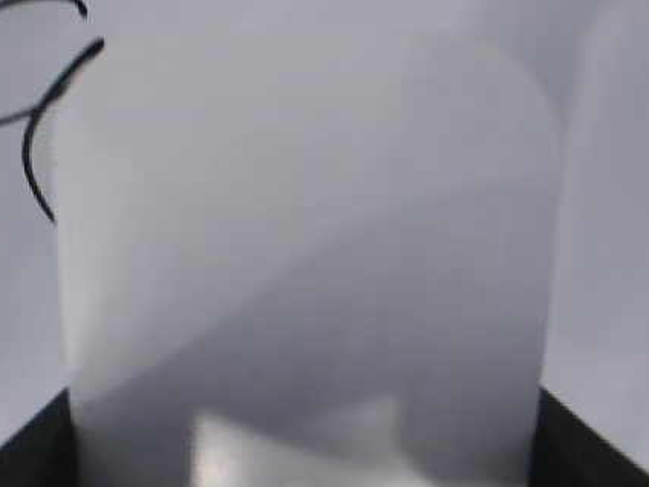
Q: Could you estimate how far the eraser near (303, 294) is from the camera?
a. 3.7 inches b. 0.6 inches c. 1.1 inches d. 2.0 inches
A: a
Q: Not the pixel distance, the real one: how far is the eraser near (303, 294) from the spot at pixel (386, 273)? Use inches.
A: 0.4 inches
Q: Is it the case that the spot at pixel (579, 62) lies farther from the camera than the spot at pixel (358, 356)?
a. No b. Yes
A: b
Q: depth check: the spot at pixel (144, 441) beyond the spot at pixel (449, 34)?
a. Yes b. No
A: b
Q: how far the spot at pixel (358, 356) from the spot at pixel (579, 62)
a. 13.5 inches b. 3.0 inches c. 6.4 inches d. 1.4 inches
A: c
